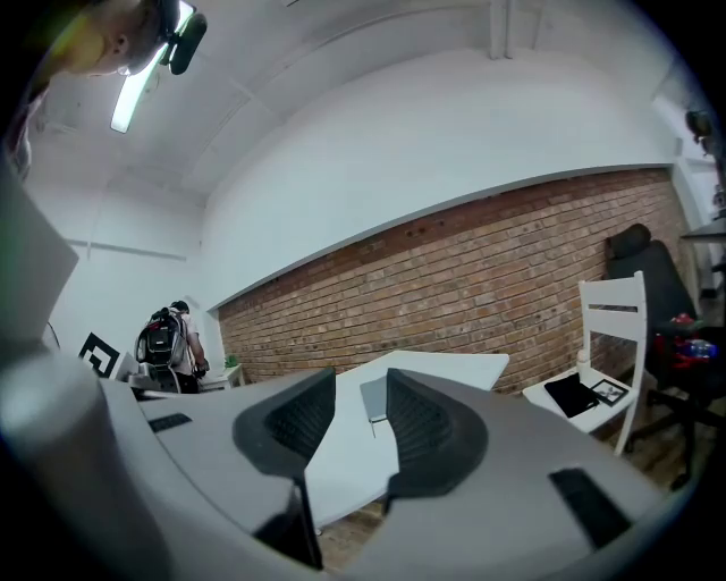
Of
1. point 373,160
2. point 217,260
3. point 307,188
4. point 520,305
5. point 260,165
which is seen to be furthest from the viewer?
point 217,260

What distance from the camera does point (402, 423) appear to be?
8.6 cm

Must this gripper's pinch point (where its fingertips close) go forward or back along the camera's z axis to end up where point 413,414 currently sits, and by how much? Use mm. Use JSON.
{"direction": "back", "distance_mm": 29}

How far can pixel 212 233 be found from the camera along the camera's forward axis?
5.704ft

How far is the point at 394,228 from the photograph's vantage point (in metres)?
0.99

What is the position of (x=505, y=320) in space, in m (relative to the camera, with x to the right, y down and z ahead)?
(0.743, 0.173, 0.723)

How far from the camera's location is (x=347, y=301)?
1.08m

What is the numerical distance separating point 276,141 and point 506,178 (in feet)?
6.66

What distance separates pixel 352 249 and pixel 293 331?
77.8 cm

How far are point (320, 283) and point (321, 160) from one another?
0.91 m

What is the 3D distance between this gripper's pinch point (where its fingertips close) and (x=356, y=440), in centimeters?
32.1

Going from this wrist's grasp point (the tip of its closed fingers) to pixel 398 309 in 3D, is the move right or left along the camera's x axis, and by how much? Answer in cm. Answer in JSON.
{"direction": "right", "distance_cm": 21.7}

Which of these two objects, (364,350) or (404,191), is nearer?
(404,191)

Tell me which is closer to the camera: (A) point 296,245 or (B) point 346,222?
(B) point 346,222

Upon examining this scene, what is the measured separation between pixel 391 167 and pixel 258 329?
168.9 centimetres

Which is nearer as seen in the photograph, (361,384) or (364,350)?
(361,384)

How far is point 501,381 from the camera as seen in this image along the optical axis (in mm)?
695

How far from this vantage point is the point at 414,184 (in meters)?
0.81

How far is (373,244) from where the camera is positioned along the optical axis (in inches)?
40.77

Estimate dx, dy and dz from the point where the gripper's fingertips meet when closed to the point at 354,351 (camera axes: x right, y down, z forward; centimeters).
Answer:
(-4.0, 35.4, 93.4)

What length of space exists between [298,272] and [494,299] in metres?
1.28

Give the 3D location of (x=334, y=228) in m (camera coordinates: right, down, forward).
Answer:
(-0.168, -0.353, 0.991)

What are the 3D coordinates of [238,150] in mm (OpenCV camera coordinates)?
(-1514, -1684, 1485)

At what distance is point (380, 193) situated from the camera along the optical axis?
88.7 cm

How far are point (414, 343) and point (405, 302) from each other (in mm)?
235

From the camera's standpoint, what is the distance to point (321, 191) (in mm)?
1049

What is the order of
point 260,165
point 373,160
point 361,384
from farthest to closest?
point 260,165
point 373,160
point 361,384
